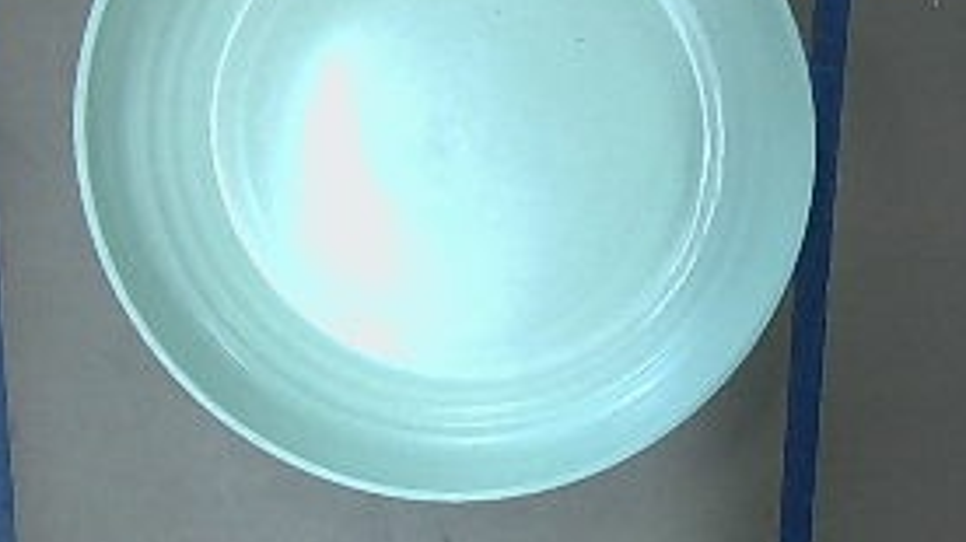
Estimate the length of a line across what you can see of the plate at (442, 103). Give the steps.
Actual size ≈ 19.7 cm
Opposite edges: (75, 132), (813, 132)
Size in the image = 813 - 75 = 738 px
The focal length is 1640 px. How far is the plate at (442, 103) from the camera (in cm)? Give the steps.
Distance from the camera = focal length * actual size / size in the image = 1640 * 19.7 / 738 = 43.8 cm
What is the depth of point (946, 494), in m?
0.493
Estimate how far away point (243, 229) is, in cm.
45.7
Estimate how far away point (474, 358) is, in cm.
47.0
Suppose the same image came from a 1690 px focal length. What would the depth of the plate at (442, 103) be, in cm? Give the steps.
Distance from the camera = focal length * actual size / size in the image = 1690 * 19.7 / 738 = 45.1 cm
